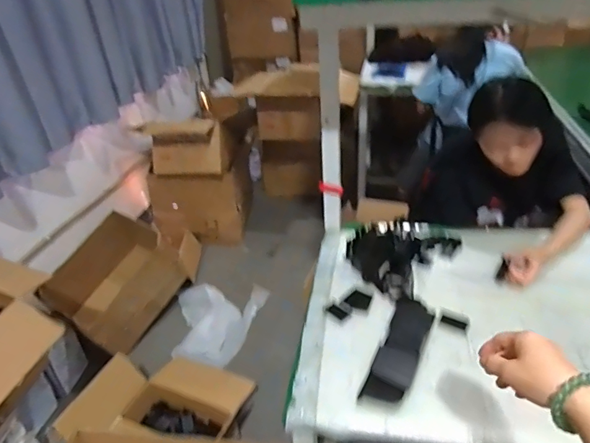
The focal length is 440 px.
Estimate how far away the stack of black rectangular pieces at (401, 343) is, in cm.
80.6
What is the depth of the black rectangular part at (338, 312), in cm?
90.3
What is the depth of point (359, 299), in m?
0.927
